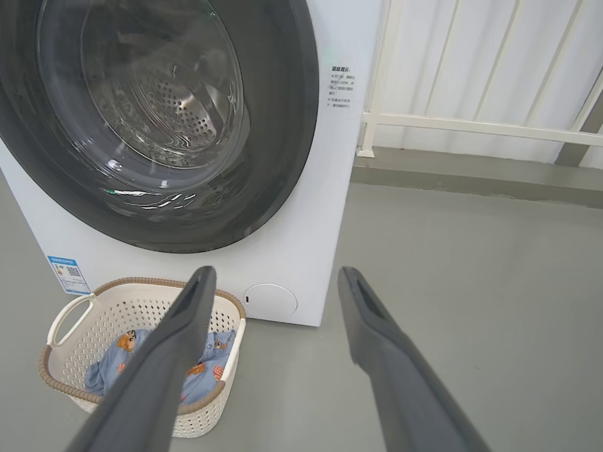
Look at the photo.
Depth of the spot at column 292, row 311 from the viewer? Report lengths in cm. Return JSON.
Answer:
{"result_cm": 60.6}
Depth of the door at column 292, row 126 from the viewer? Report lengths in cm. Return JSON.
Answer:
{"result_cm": 35.8}
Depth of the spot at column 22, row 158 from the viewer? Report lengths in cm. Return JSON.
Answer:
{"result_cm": 41.4}
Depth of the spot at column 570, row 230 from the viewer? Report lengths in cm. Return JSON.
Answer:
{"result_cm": 106.2}
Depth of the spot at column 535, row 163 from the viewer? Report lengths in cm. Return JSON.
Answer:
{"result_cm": 137.1}
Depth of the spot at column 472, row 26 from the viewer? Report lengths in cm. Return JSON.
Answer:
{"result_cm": 107.7}
